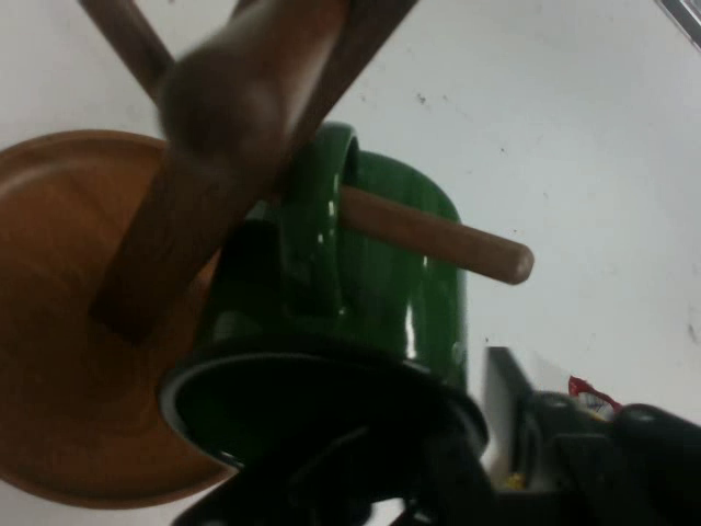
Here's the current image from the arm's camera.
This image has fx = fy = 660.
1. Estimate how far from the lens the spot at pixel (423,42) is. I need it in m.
0.423
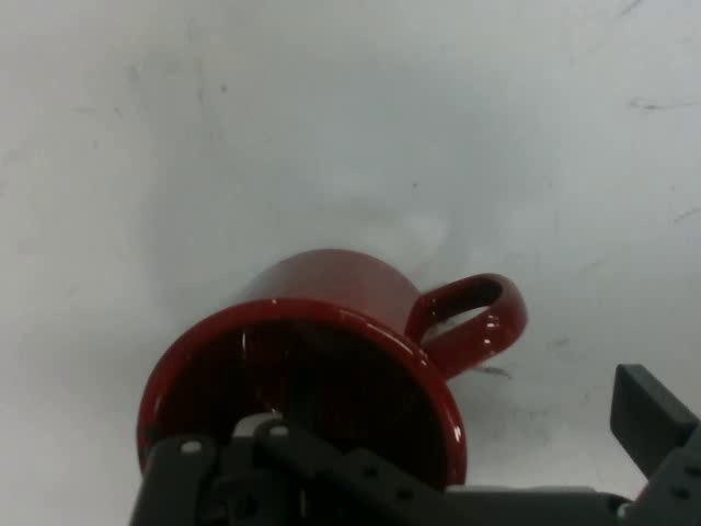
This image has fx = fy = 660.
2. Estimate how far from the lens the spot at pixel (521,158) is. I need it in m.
0.256
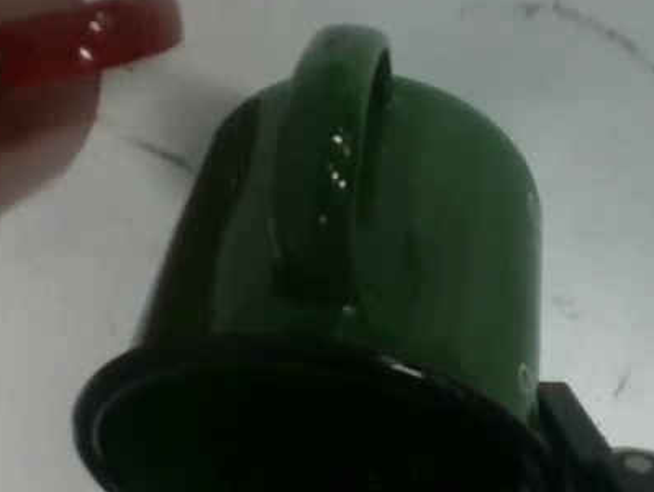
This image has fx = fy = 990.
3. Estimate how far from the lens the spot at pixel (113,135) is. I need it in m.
0.284
